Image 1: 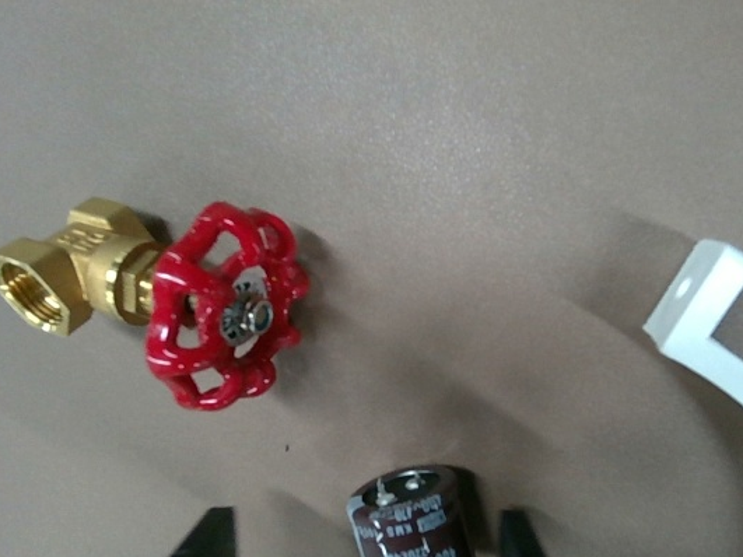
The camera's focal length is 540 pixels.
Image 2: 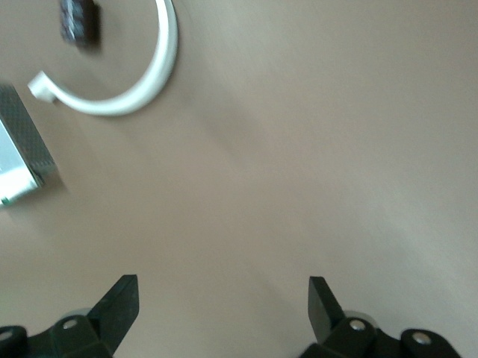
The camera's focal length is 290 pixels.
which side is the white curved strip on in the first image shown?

right

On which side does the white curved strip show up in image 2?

left

